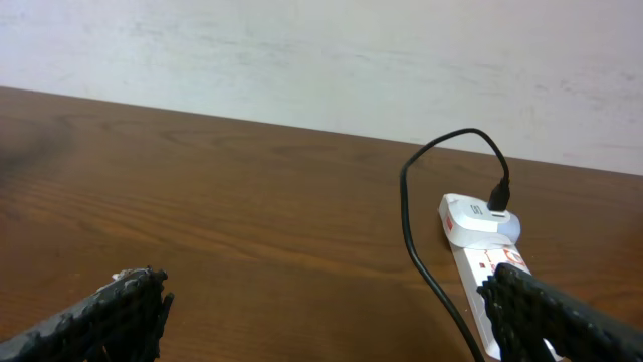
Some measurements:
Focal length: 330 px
### Can you tell me which is farther away, the spot at pixel (506, 338) or the spot at pixel (54, 25)?
spot at pixel (54, 25)

### For this image, determine the depth of the spot at pixel (86, 109). Report lengths in centimetres.
61.9

### How far away from the viewer does the spot at pixel (532, 188) sit, in centimetres?
49.4

